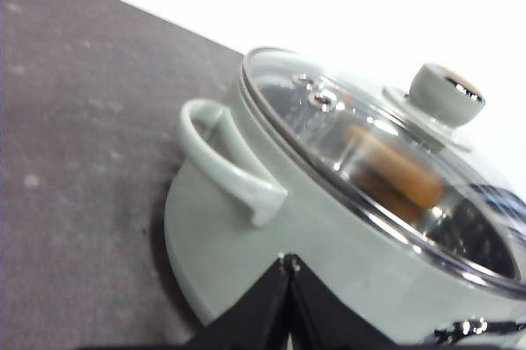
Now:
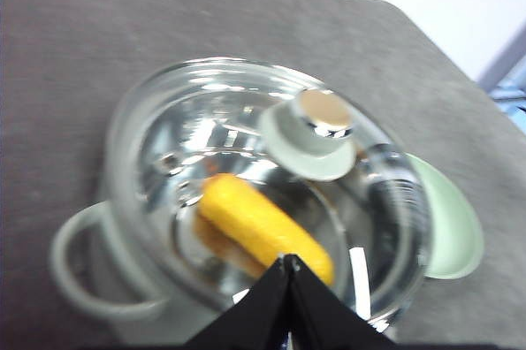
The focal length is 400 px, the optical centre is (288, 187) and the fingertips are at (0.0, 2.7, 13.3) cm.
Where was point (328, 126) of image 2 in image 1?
[467, 87]
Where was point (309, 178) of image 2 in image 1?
[439, 136]
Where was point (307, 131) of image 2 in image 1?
[447, 85]
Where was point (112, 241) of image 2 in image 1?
[232, 133]
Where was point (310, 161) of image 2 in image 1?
[437, 126]
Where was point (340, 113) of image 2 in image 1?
[473, 87]
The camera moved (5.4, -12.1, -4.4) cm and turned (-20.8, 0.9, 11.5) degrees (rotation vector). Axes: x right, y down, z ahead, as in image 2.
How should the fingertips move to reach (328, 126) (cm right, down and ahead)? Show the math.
Match in image 1: (467, 87)
Lens distortion: small
Corrected for the turn = (467, 87) rotated by (20.8, -0.9, -11.5) degrees = (450, -132)
Parallax in y = -132 − 126 = -258 px
Pixels from centre = -132 − 187 = -319 px
Depth = (focal length × move down − pixels from centre × move ahead) / parallax = (400 × (-12.1) − (-319) × (-4.4)) / (-258) = (-4840 − 1403.6) / (-258) = -6243.6 / (-258) = 24.2 cm
Right of the camera = (x − centre x) × depth / focal length = (328 − 288) × 24.2 / 400 = 2.4 cm
Down from the camera = (y − centre y) × depth / focal length = (126 − 187) × 24.2 / 400 = -3.7 cm
Offset = (right, down, depth) − fingertips = (2.4, -3.7, 24.2) − (0.0, 2.7, 13.3) = (2.4, -6.4, 10.9) cm
Between the fingers? no
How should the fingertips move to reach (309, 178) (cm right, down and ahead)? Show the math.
Match in image 1: (439, 136)
Lens distortion: small
Corrected for the turn = (439, 136) rotated by (20.8, -0.9, -11.5) degrees = (421, -59)
Parallax in y = -59 − 178 = -237 px
Pixels from centre = -59 − 187 = -246 px
Depth = (focal length × move down − pixels from centre × move ahead) / parallax = (400 × (-12.1) − (-246) × (-4.4)) / (-237) = (-4840 − 1082.4) / (-237) = -5922.4 / (-237) = 25.0 cm
Right of the camera = (x − centre x) × depth / focal length = (309 − 288) × 25.0 / 400 = 1.3 cm
Down from the camera = (y − centre y) × depth / focal length = (178 − 187) × 25.0 / 400 = -0.6 cm
Offset = (right, down, depth) − fingertips = (1.3, -0.6, 25.0) − (0.0, 2.7, 13.3) = (1.3, -3.3, 11.7) cm
Between the fingers? no
